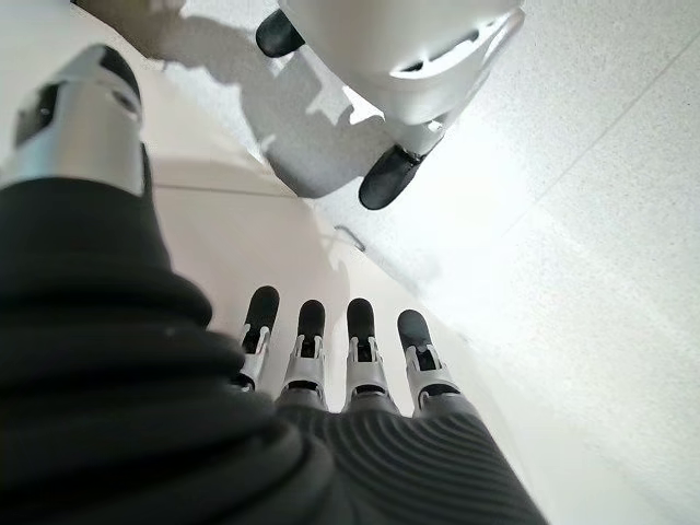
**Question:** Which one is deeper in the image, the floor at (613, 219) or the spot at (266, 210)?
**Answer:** the floor at (613, 219)

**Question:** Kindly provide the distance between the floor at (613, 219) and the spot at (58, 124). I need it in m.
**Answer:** around 0.690 m

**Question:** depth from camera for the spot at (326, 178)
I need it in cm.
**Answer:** around 60.1 cm

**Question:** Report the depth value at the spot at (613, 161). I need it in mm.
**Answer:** around 539 mm

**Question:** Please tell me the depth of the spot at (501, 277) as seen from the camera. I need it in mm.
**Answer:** around 578 mm

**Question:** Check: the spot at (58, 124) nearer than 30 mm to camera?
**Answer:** no

